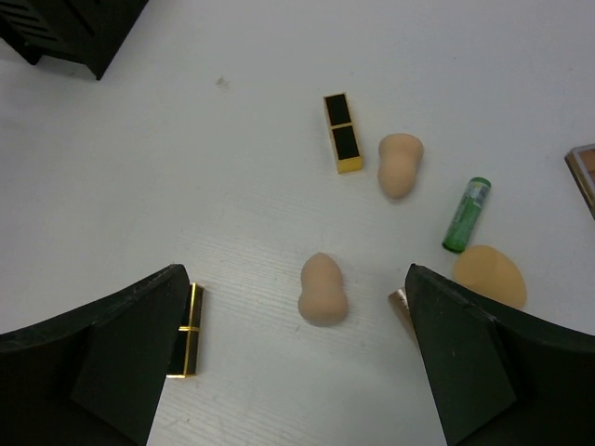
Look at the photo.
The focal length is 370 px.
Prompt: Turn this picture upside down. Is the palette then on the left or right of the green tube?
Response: left

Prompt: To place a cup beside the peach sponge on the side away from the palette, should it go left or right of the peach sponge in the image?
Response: left

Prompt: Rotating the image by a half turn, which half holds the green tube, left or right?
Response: left

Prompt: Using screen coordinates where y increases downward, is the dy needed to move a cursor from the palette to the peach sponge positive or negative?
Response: positive

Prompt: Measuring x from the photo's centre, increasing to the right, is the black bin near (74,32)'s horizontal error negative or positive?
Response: negative

